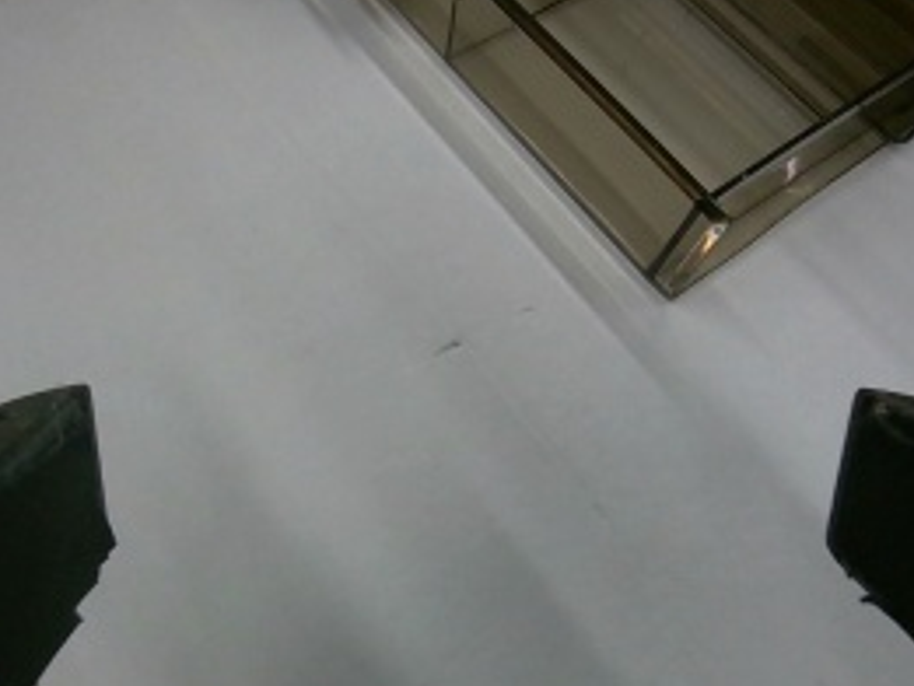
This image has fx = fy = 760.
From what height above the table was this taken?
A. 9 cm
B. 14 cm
B
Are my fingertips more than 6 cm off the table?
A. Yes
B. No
B
